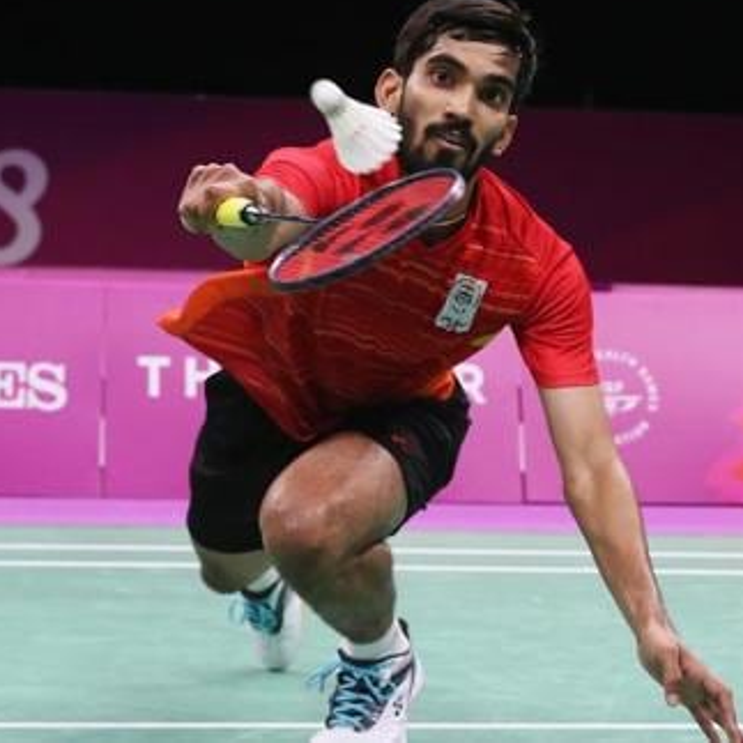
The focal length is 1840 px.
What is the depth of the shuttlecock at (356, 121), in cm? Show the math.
Edge pixels: (309, 89), (401, 140)
Actual size ≈ 15.8 cm
Size in pixels = √((401 − 309)² + (140 − 89)²) = 105 px
Distance from the camera = focal length × actual size ÷ size in pixels = 1840 × 15.8 ÷ 105 = 276.9 cm
